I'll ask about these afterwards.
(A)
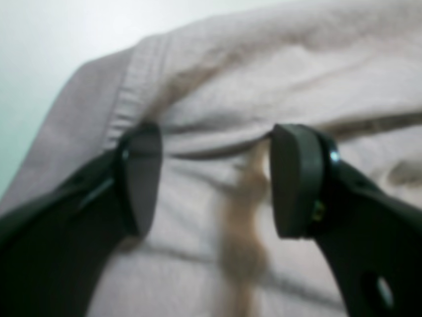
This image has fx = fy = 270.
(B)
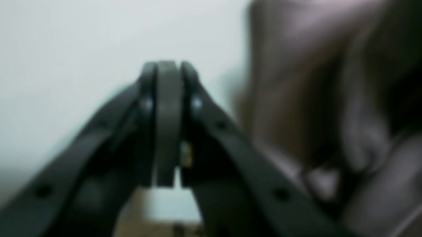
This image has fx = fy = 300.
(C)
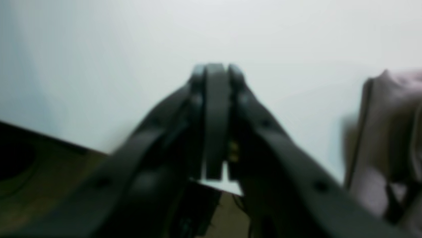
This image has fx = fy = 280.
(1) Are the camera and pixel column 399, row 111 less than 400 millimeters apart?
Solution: yes
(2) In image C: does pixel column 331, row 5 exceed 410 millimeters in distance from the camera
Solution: no
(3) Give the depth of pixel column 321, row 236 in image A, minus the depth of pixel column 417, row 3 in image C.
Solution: -136 millimeters
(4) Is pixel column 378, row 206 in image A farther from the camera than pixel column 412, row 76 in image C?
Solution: no
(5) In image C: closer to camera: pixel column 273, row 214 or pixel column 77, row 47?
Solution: pixel column 273, row 214
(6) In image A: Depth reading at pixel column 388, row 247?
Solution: 64 millimeters
